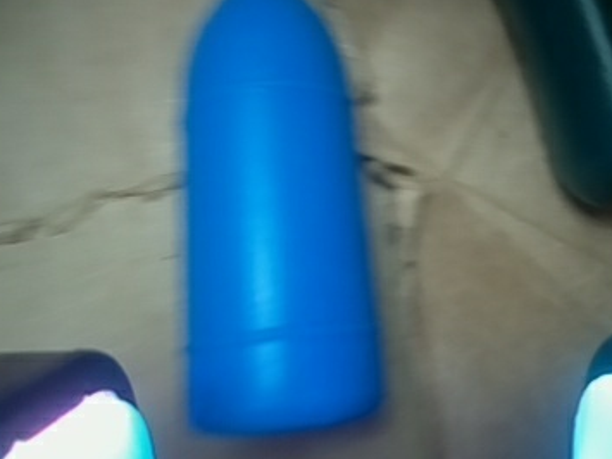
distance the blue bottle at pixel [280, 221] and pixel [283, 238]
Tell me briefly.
roughly 0.3 cm
